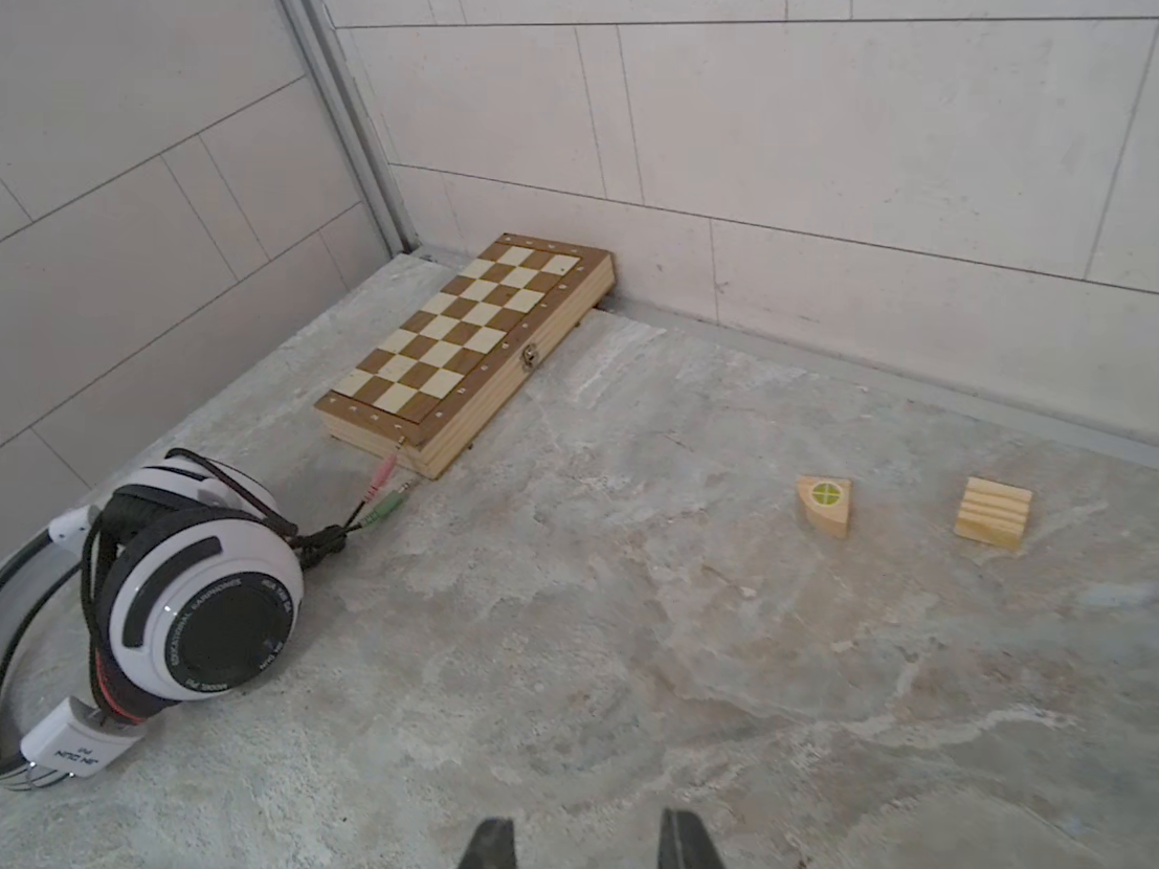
Seen from the camera, is the motion left or right when the hand shifts sideways from where the white-and-black plastic headset is to where the small wooden block @ (994, 507) is? Format: JSON
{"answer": "right"}
Which way, left or right in the camera's view, would the white-and-black plastic headset move if kicked on the side turned away from the small wooden block @ (994, 507)? Format: JSON
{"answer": "right"}
